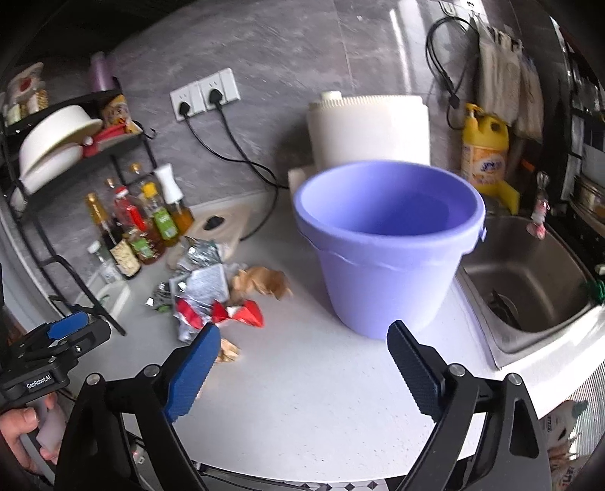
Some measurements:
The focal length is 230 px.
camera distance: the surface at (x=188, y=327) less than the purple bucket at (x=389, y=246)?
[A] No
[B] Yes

[A]

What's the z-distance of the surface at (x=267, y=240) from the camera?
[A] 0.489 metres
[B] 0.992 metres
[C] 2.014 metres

[A]

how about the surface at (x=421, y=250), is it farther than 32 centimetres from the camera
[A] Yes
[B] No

[B]

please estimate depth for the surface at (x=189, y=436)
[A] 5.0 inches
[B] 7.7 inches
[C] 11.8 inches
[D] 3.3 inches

[B]

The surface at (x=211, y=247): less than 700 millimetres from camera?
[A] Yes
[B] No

[A]

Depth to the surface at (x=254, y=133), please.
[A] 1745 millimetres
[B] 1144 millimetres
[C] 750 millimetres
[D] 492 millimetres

[D]

